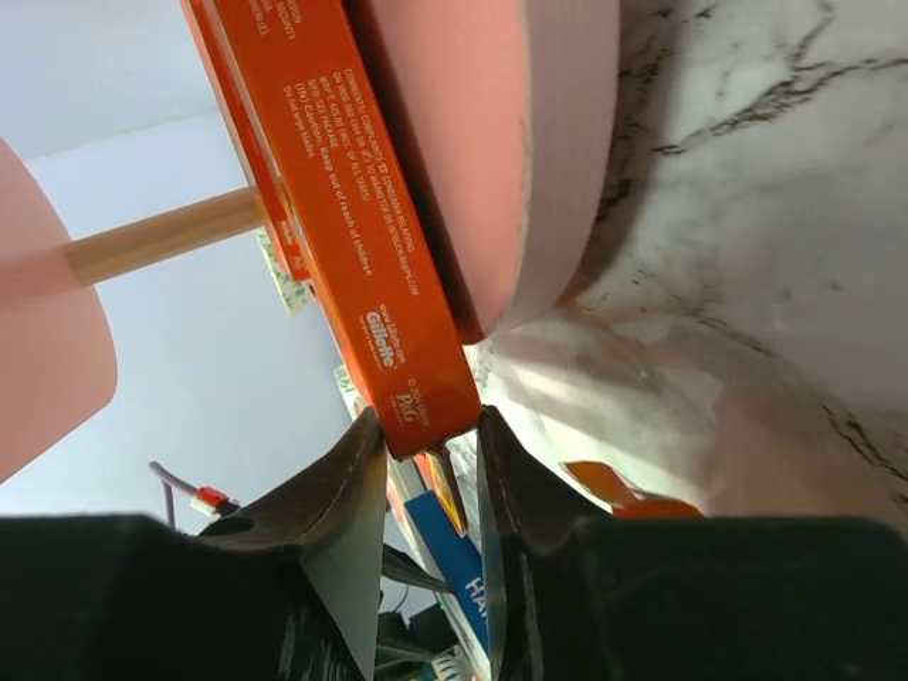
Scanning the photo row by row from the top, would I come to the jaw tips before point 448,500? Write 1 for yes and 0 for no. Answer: 1.
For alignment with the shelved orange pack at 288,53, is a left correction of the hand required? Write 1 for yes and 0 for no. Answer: 1
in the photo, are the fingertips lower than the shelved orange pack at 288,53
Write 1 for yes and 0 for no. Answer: 1.
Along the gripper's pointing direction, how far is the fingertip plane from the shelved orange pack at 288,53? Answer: It's 3.4 centimetres.
